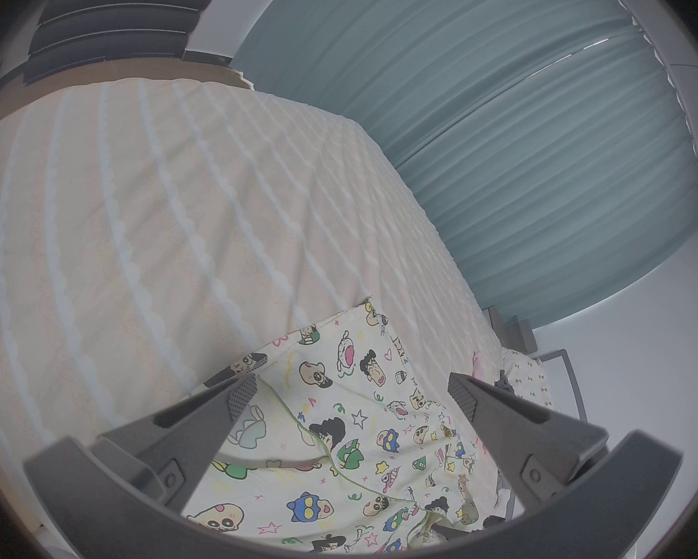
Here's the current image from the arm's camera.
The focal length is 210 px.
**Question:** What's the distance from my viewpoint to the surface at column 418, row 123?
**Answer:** 96.5 centimeters

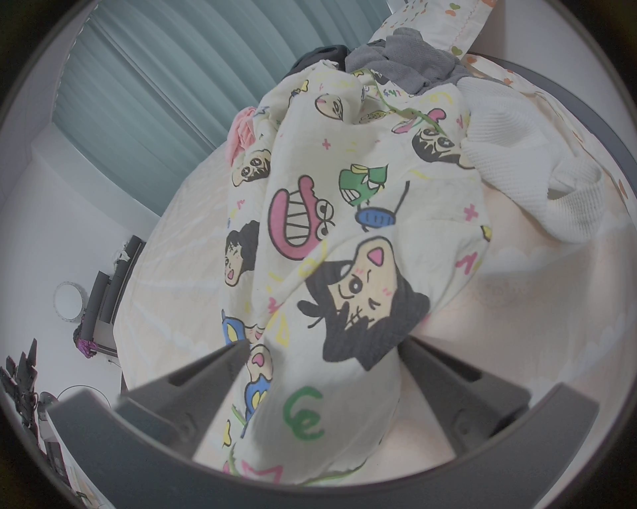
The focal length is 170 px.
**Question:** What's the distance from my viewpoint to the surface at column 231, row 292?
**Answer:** 11.3 centimeters

